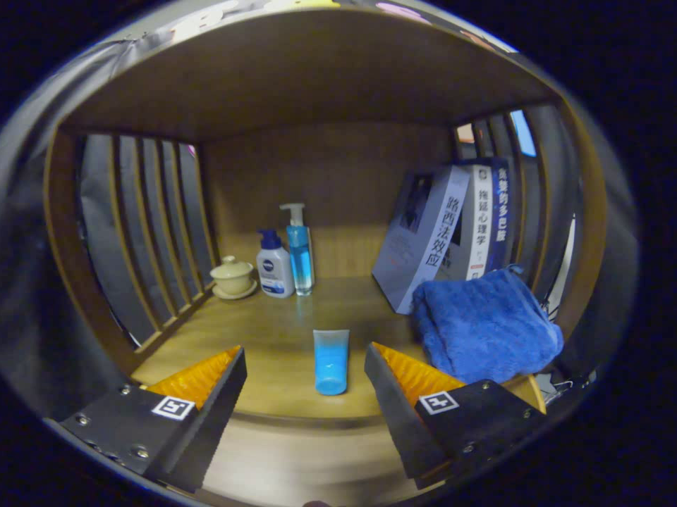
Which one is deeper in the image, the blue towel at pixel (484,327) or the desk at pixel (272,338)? My answer is the desk.
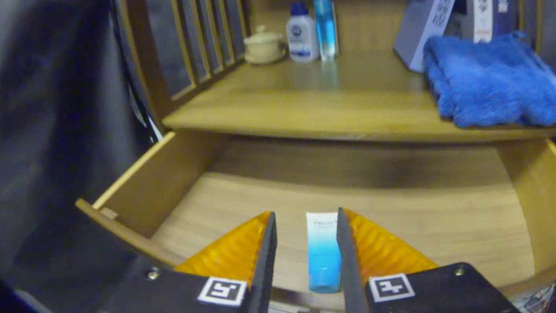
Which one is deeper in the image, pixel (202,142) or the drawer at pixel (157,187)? My answer is pixel (202,142).
